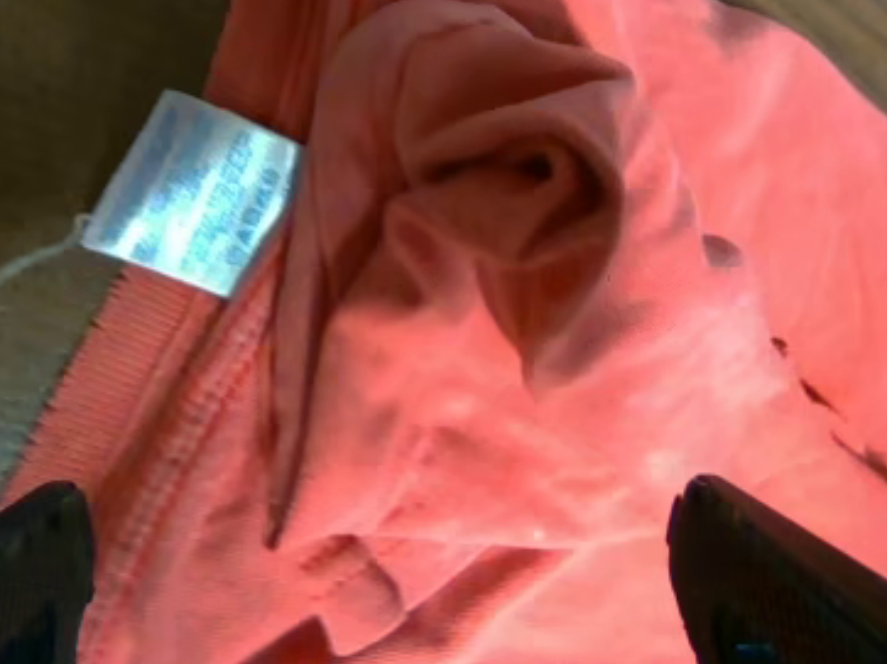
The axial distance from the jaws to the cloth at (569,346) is 5.5 cm.
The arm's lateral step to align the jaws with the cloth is 3.6 cm to the right.
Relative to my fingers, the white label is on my left.
